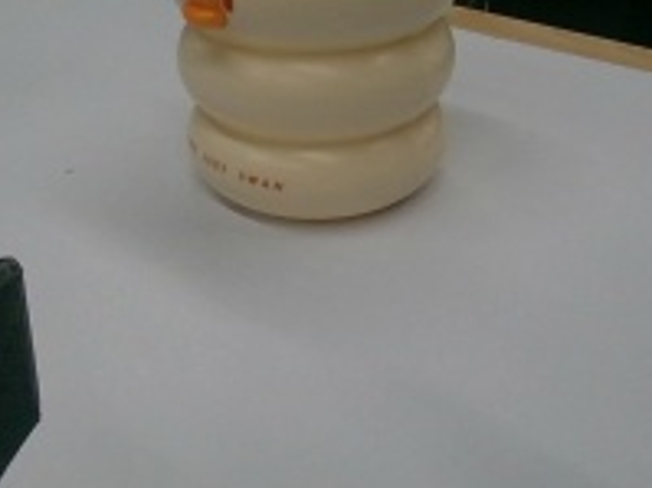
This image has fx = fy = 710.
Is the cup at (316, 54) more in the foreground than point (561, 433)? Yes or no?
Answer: no
